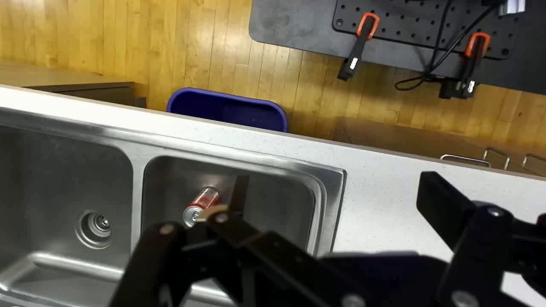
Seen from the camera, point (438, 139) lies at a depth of 117.6cm.
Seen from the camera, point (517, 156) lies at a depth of 88.0cm.
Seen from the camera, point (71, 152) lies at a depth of 75.5cm.
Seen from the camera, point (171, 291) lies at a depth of 9.5cm.
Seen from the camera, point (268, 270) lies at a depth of 8.6cm.
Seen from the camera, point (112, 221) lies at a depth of 78.9cm.
